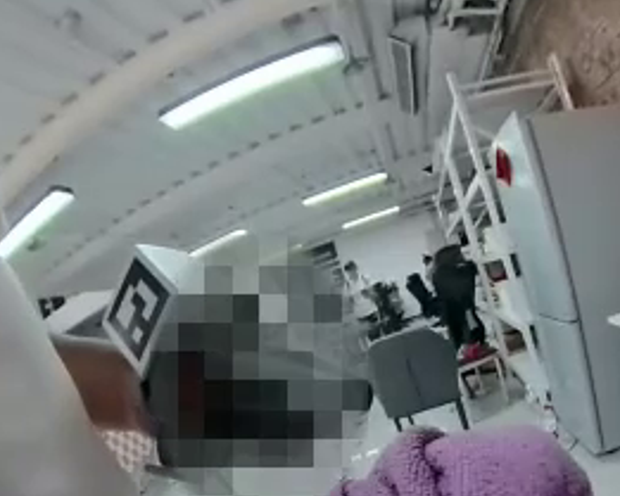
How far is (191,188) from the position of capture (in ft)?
15.540

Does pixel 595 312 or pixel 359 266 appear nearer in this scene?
pixel 595 312

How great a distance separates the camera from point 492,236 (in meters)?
2.023

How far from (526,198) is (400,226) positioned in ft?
11.952

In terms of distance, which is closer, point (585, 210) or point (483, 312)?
point (585, 210)

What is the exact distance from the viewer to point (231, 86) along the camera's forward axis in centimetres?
249.5

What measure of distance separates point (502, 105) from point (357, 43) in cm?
144.8

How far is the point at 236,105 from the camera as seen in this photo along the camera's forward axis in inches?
138.89

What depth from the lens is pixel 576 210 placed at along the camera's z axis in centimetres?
117.1

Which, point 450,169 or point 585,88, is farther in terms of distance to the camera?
point 450,169

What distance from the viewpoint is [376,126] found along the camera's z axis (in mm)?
4377

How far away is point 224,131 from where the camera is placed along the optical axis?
3904mm

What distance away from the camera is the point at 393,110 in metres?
4.109

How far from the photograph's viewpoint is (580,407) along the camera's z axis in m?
1.159

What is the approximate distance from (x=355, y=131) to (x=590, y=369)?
12.791ft

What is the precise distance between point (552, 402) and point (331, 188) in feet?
13.771

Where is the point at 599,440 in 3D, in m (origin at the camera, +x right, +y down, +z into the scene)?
(1.215, 0.785, 1.037)

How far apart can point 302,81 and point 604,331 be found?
320.6cm

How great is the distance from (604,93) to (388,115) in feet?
9.426

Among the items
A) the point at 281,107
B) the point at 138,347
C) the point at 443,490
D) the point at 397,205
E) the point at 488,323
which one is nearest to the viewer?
the point at 443,490

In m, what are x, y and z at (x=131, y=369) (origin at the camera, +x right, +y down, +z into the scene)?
(-0.125, 0.074, 0.244)

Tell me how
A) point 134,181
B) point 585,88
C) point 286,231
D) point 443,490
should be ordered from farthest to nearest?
point 286,231
point 134,181
point 585,88
point 443,490

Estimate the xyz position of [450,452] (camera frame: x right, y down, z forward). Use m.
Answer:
(0.033, 0.051, 0.075)
